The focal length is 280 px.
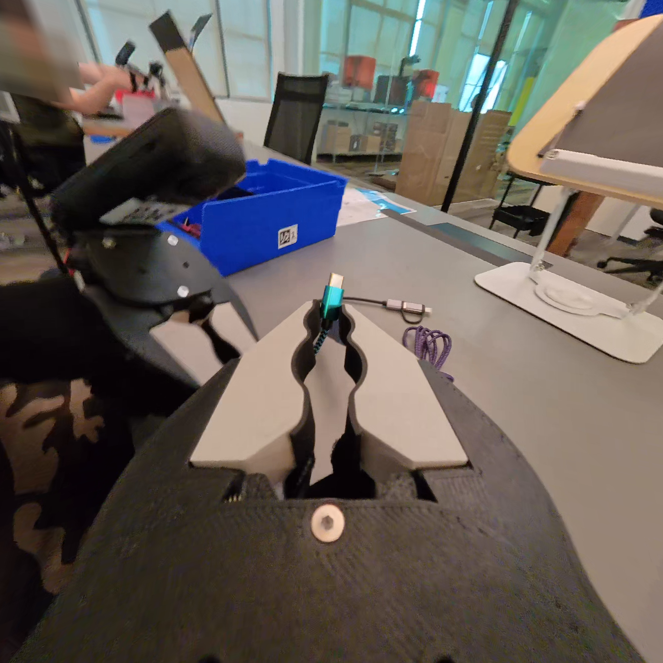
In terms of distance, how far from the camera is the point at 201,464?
64 millimetres

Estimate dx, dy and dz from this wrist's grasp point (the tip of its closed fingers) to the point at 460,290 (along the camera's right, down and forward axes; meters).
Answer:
(0.197, -0.048, 0.273)

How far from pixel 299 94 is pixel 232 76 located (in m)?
3.827

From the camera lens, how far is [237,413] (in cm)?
7.5

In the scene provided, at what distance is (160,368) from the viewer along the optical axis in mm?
141

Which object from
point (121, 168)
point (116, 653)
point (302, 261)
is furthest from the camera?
point (302, 261)

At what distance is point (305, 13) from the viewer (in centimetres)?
389.7

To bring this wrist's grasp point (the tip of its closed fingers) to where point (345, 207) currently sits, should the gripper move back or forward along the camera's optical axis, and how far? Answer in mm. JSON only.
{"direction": "forward", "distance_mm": 549}

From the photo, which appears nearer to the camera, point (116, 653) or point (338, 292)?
point (116, 653)

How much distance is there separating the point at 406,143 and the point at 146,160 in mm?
3920

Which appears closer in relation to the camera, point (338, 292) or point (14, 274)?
point (338, 292)

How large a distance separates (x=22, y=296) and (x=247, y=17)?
5.706 metres

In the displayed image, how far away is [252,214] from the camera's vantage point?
1.218 ft

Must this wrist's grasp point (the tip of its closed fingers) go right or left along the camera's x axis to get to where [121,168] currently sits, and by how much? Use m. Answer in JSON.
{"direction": "left", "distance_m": 0.096}

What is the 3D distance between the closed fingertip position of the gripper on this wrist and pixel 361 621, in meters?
0.126

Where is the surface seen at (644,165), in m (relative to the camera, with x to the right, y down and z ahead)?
(0.321, -0.170, 0.285)

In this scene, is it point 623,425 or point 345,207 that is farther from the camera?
point 345,207

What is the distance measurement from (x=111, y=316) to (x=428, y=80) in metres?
6.681

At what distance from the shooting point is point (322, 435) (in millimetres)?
222

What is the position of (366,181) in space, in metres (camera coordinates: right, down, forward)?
(0.511, -2.182, 4.054)

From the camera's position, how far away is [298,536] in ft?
0.158

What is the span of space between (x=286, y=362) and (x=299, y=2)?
572.0 centimetres

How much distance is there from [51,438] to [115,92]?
202.1 centimetres

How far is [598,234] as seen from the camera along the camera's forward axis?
10.068 ft

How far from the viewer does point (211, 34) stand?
12.228 ft

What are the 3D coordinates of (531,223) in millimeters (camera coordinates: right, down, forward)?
(1276, -687, 1776)

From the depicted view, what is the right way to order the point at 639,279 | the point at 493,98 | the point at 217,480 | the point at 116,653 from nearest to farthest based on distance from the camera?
the point at 116,653 → the point at 217,480 → the point at 639,279 → the point at 493,98
